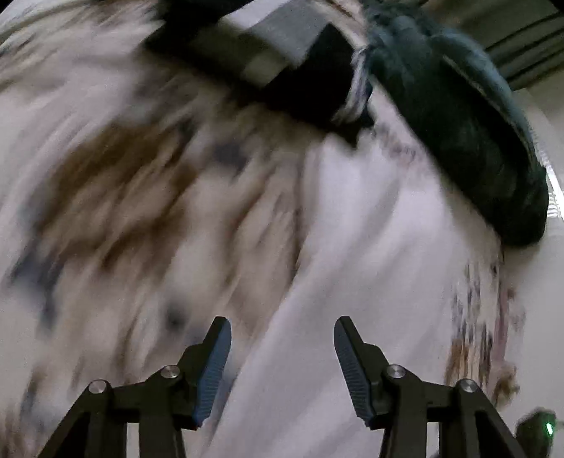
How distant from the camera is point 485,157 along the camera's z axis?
47.4 centimetres

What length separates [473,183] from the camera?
538 millimetres

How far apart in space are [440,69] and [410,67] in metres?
0.081

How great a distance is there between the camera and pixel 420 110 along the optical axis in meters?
0.488

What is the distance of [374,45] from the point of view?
0.540 meters

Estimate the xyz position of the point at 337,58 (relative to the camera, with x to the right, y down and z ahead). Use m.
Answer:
(0.076, -0.238, 0.294)

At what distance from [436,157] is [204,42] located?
20.87 inches

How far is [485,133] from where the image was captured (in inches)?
17.22

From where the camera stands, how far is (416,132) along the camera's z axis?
19.86 inches

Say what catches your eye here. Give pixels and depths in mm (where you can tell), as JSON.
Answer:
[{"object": "dark green fuzzy garment", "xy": [459, 116], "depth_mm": 446}, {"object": "white knitted garment", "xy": [363, 271]}]

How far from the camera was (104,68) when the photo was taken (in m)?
0.232

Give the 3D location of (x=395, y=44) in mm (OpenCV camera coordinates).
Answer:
(298, -500, 503)

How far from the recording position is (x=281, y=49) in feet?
0.859
